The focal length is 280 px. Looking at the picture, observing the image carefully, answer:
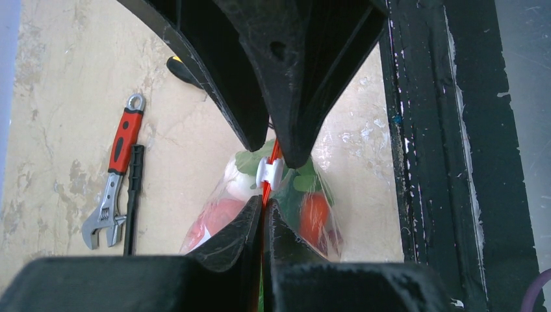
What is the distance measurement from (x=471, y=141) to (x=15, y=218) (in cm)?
74.2

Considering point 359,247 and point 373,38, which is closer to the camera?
point 373,38

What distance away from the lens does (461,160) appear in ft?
1.026

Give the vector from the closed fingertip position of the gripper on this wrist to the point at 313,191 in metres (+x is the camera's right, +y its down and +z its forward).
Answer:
(0.033, 0.001, 0.064)

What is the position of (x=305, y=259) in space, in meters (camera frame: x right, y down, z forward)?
(0.007, 0.027, 0.075)

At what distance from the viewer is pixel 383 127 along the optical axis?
1.142ft

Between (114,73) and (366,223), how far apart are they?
48.2cm

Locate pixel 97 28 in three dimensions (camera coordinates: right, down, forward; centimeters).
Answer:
(-34.0, -24.1, 51.8)

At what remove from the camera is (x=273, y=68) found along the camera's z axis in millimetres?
87

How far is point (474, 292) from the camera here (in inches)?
11.58

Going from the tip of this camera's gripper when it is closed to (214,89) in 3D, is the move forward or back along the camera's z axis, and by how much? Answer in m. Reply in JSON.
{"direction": "back", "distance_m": 0.033}

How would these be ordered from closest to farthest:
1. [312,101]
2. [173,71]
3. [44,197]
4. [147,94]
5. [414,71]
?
[312,101], [414,71], [173,71], [147,94], [44,197]

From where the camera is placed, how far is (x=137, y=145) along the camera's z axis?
43.7 cm

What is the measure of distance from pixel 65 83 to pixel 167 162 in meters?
0.289

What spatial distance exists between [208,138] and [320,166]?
0.170 meters

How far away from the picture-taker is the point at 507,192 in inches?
11.60

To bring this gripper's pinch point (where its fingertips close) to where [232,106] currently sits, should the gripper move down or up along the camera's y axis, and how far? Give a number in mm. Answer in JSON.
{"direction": "up", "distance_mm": 47}

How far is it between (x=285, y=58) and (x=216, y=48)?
38 millimetres

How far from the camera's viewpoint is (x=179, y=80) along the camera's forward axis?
0.446 metres

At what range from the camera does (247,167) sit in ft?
0.731

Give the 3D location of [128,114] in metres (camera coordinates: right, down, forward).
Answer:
(-0.242, -0.069, 0.450)

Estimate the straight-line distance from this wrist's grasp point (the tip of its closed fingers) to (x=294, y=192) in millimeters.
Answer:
57

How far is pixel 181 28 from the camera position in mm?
91

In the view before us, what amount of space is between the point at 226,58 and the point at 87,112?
503 mm

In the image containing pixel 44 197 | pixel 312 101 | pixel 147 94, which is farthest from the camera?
pixel 44 197

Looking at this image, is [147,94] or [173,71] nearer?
[173,71]

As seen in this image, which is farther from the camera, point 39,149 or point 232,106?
point 39,149
